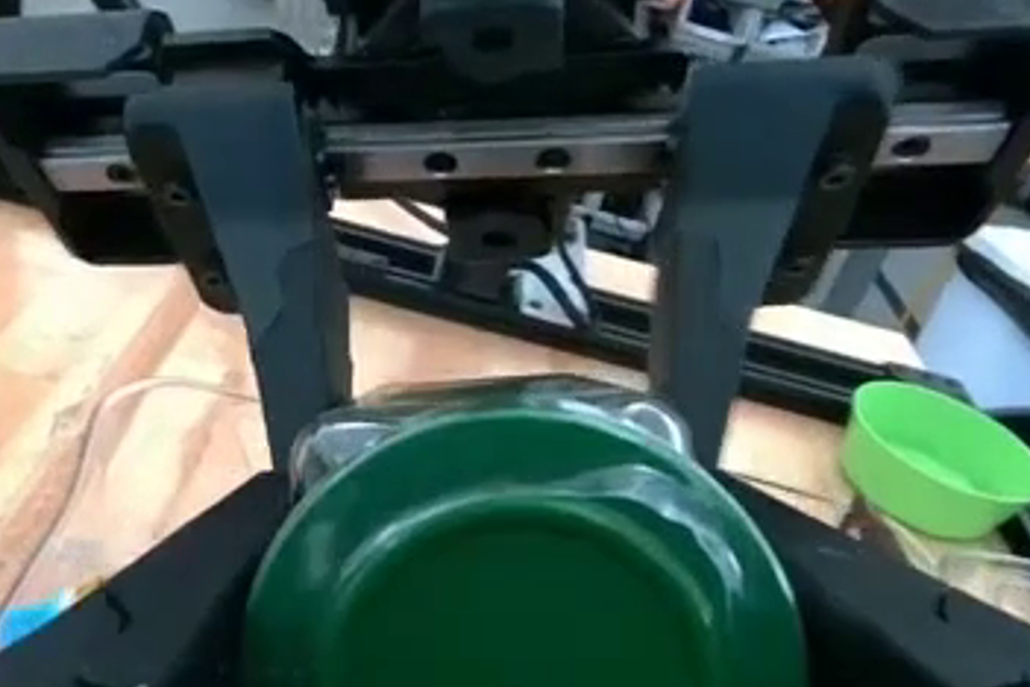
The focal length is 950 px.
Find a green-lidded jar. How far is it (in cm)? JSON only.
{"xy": [526, 644], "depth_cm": 7.1}
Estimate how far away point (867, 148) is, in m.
0.145
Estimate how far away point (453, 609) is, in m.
0.071
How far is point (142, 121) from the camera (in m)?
0.155
